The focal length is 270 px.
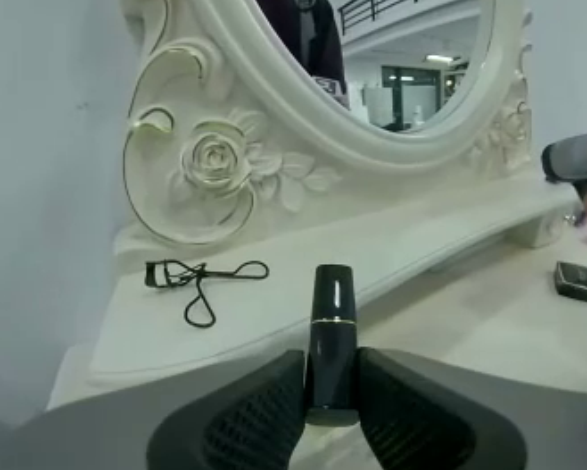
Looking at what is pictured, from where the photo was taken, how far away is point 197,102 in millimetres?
221

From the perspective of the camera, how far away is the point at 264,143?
0.852 feet

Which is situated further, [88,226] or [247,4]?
[88,226]

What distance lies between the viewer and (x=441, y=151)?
324 mm

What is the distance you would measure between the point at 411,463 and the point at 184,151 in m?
0.250

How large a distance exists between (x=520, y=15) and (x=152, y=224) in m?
0.640

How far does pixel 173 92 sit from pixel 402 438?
271 mm

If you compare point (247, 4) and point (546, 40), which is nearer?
point (247, 4)

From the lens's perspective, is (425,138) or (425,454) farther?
(425,138)

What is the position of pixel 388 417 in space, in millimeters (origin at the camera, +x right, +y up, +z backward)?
(30, -61, -77)

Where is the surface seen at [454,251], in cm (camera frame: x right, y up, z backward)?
(16.2, -1.8, -24.5)

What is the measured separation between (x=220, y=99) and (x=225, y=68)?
2.7 cm

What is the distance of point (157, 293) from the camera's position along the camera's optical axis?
0.220m

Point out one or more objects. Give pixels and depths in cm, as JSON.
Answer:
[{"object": "black tube", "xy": [334, 324], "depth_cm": 11.0}]

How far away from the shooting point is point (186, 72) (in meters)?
0.205

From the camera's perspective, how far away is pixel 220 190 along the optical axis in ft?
0.802

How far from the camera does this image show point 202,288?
0.720ft

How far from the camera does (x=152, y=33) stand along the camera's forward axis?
185mm
